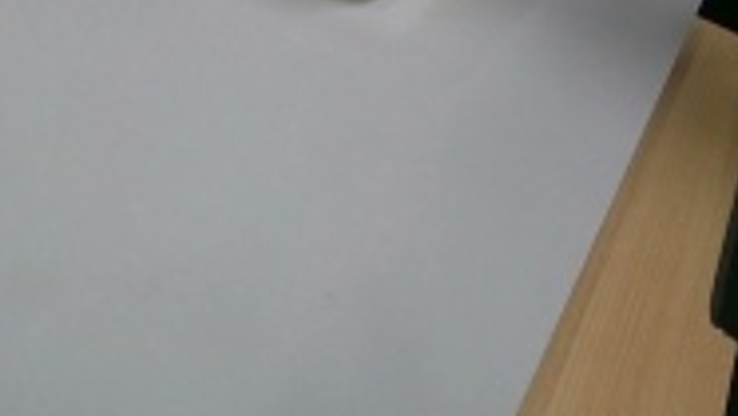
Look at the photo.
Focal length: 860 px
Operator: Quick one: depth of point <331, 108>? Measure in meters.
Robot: Roughly 0.318 m
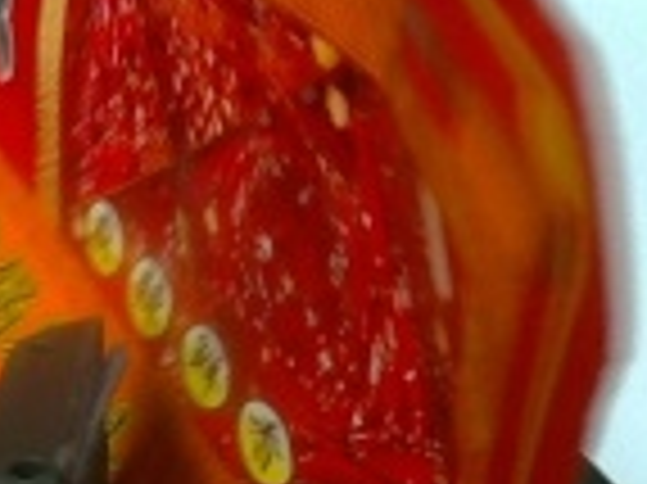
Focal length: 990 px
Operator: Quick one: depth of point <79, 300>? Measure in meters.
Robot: Roughly 0.128 m
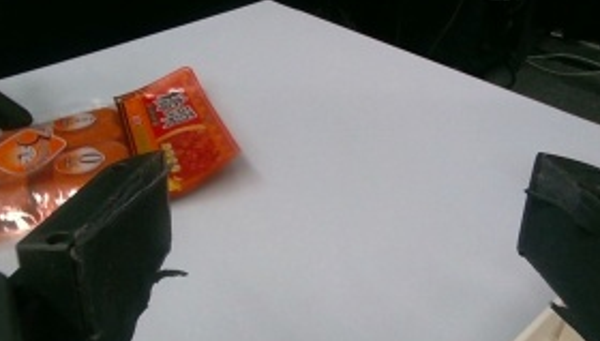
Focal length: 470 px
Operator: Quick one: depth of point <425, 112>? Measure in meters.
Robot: Roughly 0.470 m
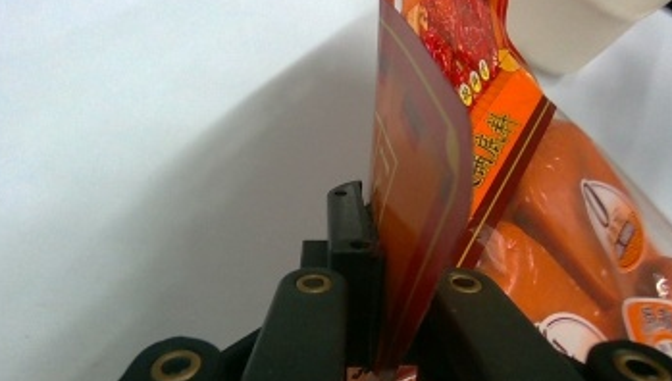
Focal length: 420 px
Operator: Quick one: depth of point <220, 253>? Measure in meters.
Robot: Roughly 0.146 m
